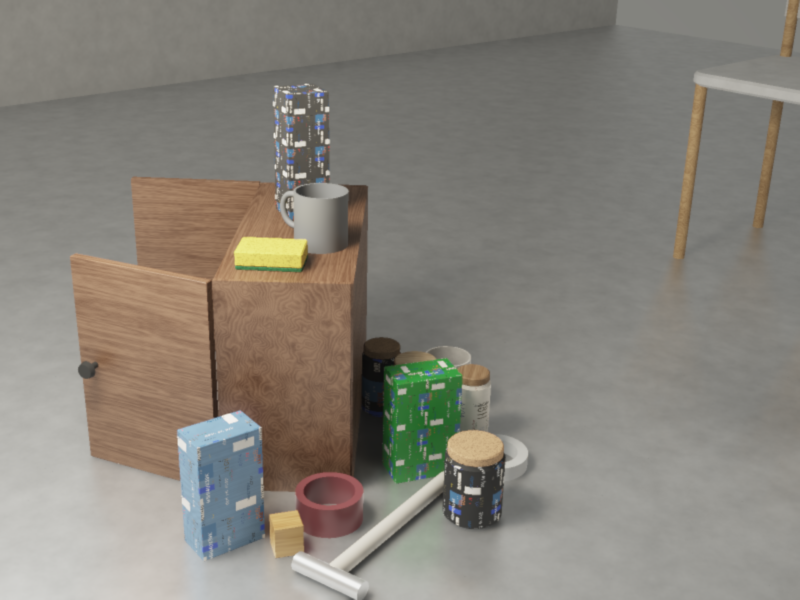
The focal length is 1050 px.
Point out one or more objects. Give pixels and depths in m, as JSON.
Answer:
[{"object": "box", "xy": [300, 138], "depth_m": 1.686}]

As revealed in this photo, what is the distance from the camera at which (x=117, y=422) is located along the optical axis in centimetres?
164.1

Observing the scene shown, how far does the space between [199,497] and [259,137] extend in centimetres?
239.2

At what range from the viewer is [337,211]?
1.576 meters

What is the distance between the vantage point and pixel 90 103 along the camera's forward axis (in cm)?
407.5

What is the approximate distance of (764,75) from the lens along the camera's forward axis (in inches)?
95.54

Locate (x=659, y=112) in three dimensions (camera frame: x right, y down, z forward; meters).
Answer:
(1.029, -0.743, 4.161)

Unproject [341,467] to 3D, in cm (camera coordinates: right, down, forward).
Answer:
(-8.9, 25.5, 159.7)

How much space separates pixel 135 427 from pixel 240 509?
0.888 feet

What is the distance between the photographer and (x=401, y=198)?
3026mm

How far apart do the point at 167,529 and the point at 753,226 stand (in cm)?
194.3

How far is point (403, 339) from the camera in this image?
2138 millimetres

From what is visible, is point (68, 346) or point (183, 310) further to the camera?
point (68, 346)

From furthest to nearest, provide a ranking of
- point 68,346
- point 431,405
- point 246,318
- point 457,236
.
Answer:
point 457,236
point 68,346
point 431,405
point 246,318

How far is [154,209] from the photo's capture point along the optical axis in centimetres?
195.8

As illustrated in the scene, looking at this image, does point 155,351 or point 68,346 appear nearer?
point 155,351

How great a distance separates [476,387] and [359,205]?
0.378m

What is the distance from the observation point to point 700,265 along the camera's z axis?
2574mm
